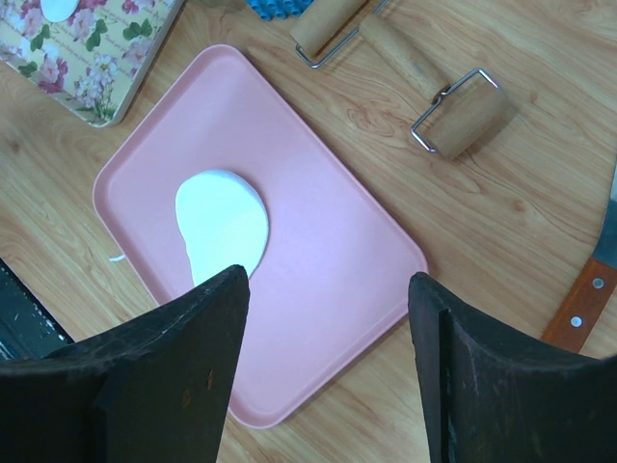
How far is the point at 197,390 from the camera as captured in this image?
0.341 ft

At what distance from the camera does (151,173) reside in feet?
1.418

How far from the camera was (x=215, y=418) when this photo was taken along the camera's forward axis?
117 millimetres

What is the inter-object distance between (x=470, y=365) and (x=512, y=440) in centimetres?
1.6

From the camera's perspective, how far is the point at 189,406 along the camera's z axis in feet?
0.326

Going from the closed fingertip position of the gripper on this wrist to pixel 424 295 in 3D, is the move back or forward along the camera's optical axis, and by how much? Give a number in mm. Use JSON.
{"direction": "back", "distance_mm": 32}

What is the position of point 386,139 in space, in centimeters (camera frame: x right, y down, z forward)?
(6.5, -7.7, 34.2)

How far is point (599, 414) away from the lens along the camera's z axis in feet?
0.136

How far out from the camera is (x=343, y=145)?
35.7 centimetres

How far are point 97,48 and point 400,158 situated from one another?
35.8 centimetres

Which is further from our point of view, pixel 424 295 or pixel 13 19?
pixel 13 19

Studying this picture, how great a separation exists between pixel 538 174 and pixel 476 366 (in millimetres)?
275

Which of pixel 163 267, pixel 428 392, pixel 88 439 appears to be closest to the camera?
pixel 88 439

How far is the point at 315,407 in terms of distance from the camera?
355 mm

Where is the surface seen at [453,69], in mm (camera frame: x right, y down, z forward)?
(117, -130, 324)

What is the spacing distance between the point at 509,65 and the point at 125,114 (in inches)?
14.84

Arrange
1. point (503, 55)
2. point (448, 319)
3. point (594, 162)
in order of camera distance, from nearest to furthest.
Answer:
point (448, 319), point (594, 162), point (503, 55)

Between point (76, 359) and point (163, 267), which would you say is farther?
point (163, 267)

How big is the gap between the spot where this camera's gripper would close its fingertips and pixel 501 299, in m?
0.210

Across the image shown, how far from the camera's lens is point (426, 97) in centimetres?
31.3

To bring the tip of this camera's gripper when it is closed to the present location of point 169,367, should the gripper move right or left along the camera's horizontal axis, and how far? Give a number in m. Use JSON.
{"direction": "left", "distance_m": 0.035}

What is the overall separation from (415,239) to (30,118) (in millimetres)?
467

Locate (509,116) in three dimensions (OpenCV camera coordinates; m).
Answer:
(0.155, -0.089, 0.306)

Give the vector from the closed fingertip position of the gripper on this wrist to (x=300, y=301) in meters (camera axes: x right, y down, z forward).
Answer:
(-0.013, 0.044, 0.214)

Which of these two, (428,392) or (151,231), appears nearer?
(428,392)

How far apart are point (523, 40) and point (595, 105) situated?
0.073 metres

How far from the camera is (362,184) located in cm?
33.9
